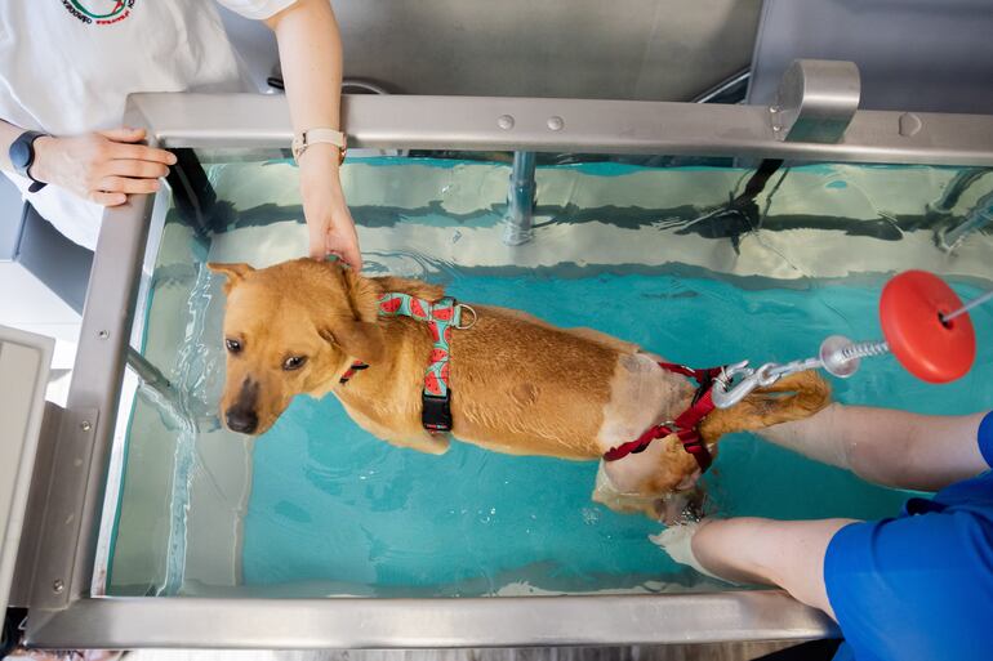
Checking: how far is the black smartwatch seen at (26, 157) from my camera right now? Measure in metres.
0.99 metres

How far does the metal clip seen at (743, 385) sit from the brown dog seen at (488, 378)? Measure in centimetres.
33 centimetres

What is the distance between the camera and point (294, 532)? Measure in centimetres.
120 centimetres

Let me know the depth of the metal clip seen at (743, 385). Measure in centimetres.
83 centimetres

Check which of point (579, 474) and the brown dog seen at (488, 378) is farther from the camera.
point (579, 474)

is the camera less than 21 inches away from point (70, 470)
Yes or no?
no

